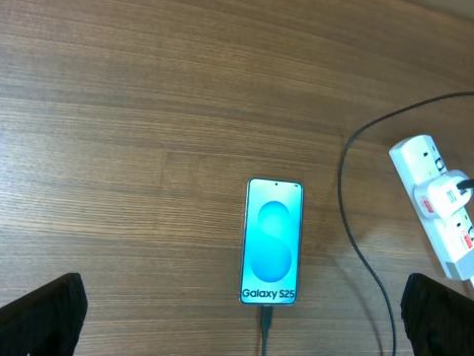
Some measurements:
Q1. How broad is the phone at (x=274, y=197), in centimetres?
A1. 6.9 cm

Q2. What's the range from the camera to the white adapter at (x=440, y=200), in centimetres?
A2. 40.9 cm

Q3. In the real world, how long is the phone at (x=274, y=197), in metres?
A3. 0.145 m

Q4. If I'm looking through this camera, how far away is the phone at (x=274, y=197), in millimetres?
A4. 399 mm

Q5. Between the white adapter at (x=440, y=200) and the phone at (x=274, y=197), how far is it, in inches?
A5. 8.2 in

